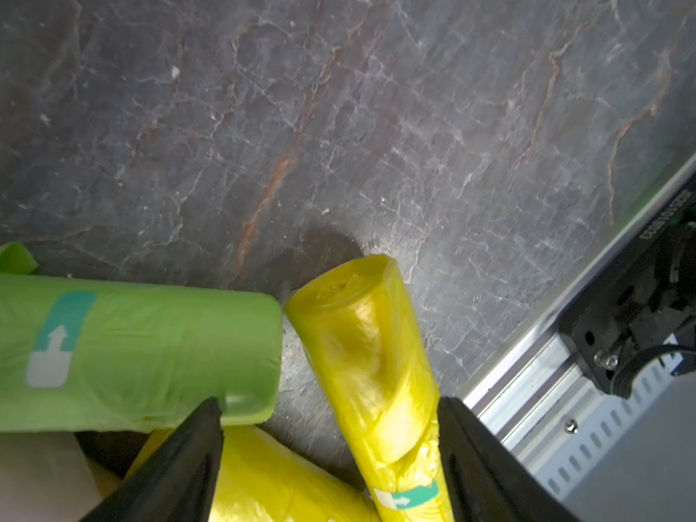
Distance, the spot at (177, 152) to the yellow roll at (366, 344)? Roughly is fine.
=> 110 millimetres.
What's the spatial distance between the spot at (325, 473) and the spot at (148, 418)? Roughly is fine.
=> 96 millimetres.
Of the spot at (306, 208) and the yellow roll at (366, 344), which has the smaller depth?
=> The yellow roll at (366, 344).
At what distance from the camera does the spot at (486, 491) appear? Roughly is fine.
=> 67 millimetres.
How far away does the spot at (325, 473) sit from the point where this was shot? Roughly is fine.
=> 150 millimetres.
Tell me the distance from the camera to the spot at (148, 418). Roughly is fine.
=> 90 millimetres.
